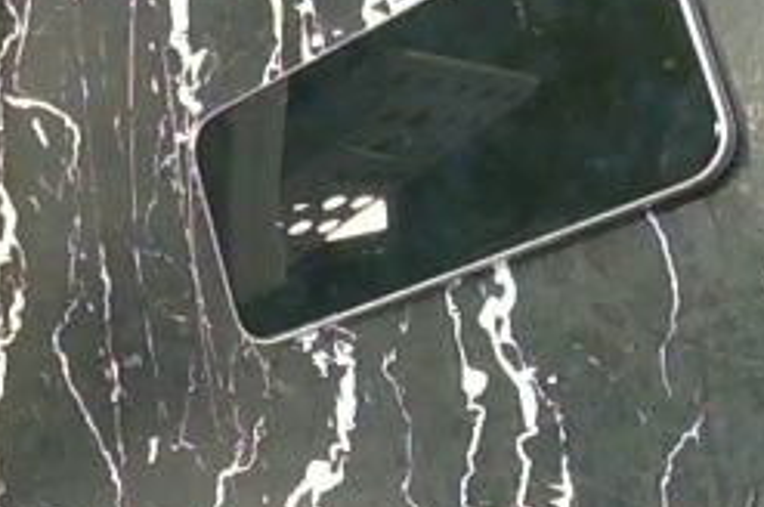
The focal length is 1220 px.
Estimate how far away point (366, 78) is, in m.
0.323
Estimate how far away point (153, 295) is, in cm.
38.4
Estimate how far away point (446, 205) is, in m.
0.313
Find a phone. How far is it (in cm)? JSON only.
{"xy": [536, 103], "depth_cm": 29.6}
